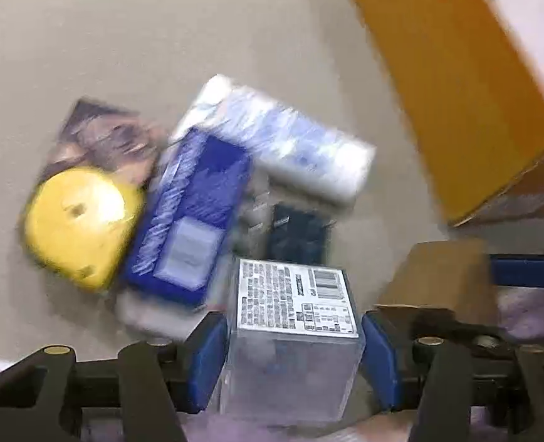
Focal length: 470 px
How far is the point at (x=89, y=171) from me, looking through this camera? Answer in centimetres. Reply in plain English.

Depth: 21.1 centimeters.

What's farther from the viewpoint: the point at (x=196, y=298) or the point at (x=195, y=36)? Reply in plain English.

The point at (x=195, y=36) is further.

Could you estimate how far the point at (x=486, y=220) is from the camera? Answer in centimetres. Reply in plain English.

Depth: 30.8 centimeters.

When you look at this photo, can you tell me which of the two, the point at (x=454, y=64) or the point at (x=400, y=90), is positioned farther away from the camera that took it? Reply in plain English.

The point at (x=400, y=90), it's more distant.

